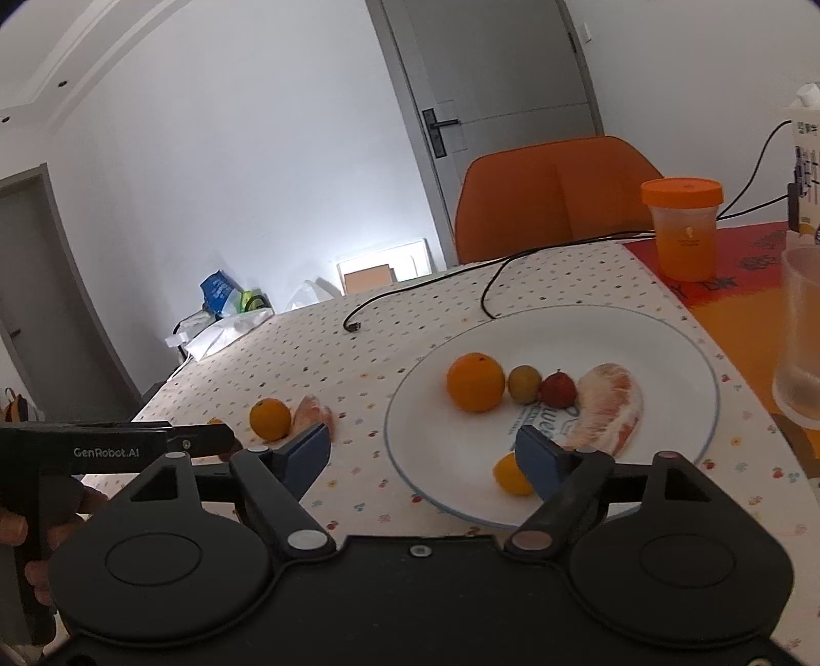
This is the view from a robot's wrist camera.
Could a parallel gripper set to 3 in close around the orange at x=476, y=380? Write 1 for yes and 0 for no.
=> 1
What's the distance to the small yellow fruit at x=508, y=475 from the camera position? I need it in inches. Leave out the unit.
=> 7.3
The orange at x=476, y=380 is how far from the camera? I need it in inches. Leave out the unit.
=> 10.0
